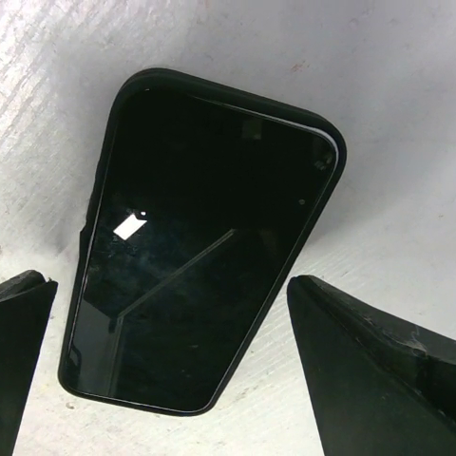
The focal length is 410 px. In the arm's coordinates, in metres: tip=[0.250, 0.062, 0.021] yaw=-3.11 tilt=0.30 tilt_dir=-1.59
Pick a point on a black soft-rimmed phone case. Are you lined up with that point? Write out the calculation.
Black soft-rimmed phone case: at (158, 78)
Going straight down, the gripper lands at: (168, 265)
Error right in the picture ≈ -0.002 m
Error up in the picture ≈ 0.068 m
Picture right, in the arm's axes = (cos(yaw), sin(yaw)) = (cos(-3.11), sin(-3.11)) = (-1.000, -0.032)
Picture up, in the arm's axes = (-sin(yaw), cos(yaw)) = (0.032, -1.000)
Move = error right · picture right + error up · picture up = -0.002 · (-1.000, -0.032) + 0.068 · (0.032, -1.000) = (0.004, -0.068) m
Target = tip + move = (0.250, 0.062) + (0.004, -0.068) = (0.254, -0.006) m
Distance to move = √(0.004² + (-0.068)²) = 0.068 m
Lined up (within 0.02 m)? 0.068 ≥ 0.02, so no
